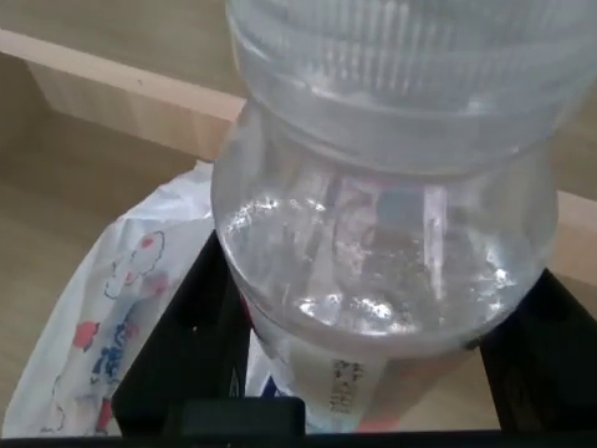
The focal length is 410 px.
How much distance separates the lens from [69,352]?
15.98 inches

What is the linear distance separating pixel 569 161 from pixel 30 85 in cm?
75.0

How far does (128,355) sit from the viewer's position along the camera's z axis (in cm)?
46.0

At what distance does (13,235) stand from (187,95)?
372 mm

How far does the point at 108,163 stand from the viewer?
2.062 ft

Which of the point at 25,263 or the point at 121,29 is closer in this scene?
the point at 121,29

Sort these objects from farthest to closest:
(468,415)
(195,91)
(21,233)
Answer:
(21,233) → (468,415) → (195,91)

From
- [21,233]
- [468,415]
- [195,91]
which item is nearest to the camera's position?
[195,91]

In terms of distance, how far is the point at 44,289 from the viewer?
50.1 centimetres

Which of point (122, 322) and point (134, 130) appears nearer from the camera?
point (122, 322)

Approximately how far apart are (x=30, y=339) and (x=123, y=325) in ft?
0.32

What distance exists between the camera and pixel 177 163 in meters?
0.62

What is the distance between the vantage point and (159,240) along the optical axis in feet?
1.56

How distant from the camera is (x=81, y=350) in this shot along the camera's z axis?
1.382 feet

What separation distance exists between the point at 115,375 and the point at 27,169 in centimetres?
35.8

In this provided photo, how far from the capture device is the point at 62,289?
0.50 metres

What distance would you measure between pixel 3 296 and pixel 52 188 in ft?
0.56

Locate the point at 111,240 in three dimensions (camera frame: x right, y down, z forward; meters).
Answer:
(-0.197, 0.018, 0.439)

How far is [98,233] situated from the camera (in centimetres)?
55.2

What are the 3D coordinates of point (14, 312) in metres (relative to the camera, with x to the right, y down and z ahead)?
(-0.327, 0.103, 0.483)

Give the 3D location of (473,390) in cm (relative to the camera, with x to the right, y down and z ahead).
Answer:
(19.6, 18.6, 44.5)

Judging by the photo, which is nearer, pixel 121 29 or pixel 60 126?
pixel 121 29

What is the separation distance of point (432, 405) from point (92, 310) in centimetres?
37.6
